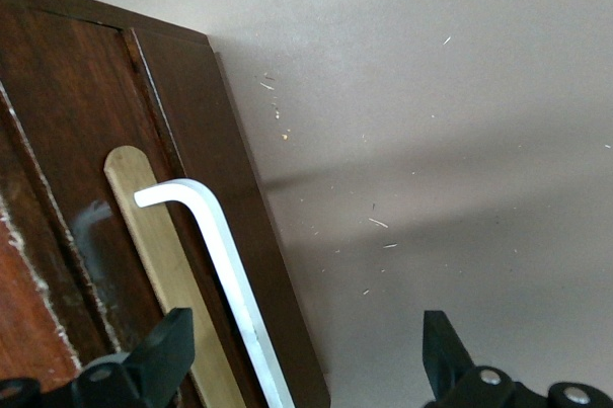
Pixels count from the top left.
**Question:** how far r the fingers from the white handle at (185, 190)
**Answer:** 78 mm

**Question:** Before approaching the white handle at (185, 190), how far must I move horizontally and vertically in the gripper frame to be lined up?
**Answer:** left 52 mm and up 56 mm

